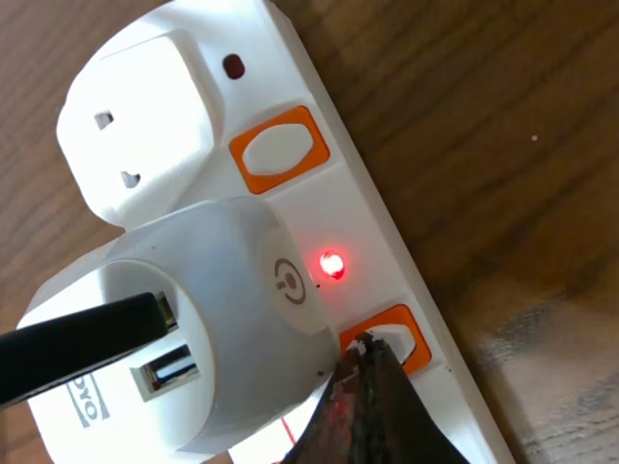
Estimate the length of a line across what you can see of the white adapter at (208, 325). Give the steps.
True size ≈ 6.6 cm
Opposite edges: (31, 408), (309, 279)
Apparent size = √((309 - 31)² + (408 - 279)²) = 306 px
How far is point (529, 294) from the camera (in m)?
0.113
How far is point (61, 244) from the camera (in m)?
0.166
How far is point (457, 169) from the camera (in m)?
0.116
